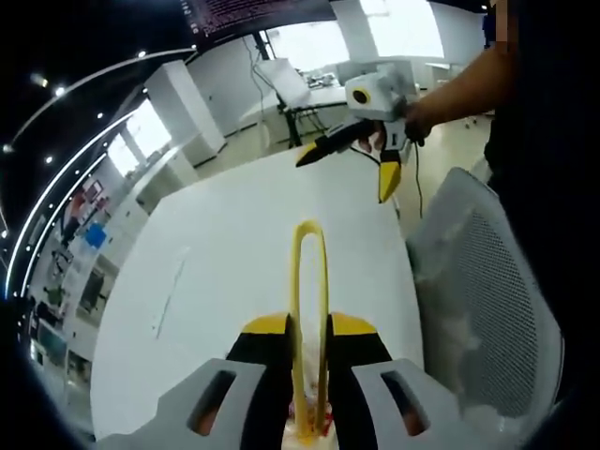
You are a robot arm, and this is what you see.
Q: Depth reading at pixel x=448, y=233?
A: Approx. 9.1 inches.
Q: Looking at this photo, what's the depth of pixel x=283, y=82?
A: Approx. 26.7 inches.
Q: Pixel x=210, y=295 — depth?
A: Approx. 15.4 inches.
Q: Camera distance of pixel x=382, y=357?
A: Approx. 2.5 inches.
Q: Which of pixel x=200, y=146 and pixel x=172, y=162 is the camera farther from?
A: Pixel x=200, y=146.
